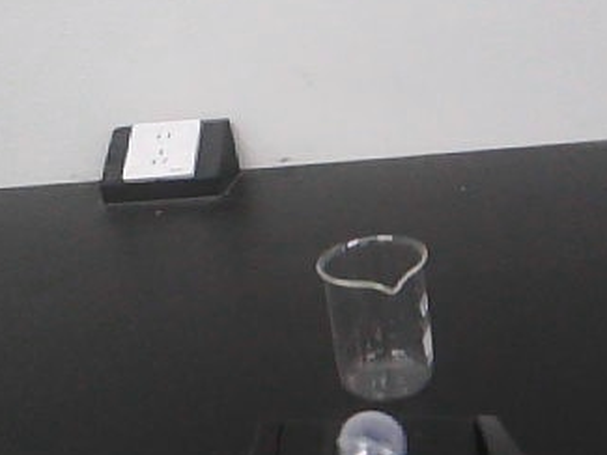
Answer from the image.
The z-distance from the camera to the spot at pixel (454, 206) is 36.8 inches.
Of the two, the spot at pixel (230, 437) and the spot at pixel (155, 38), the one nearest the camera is the spot at pixel (230, 437).
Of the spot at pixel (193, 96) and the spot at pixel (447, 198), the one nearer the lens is the spot at pixel (447, 198).
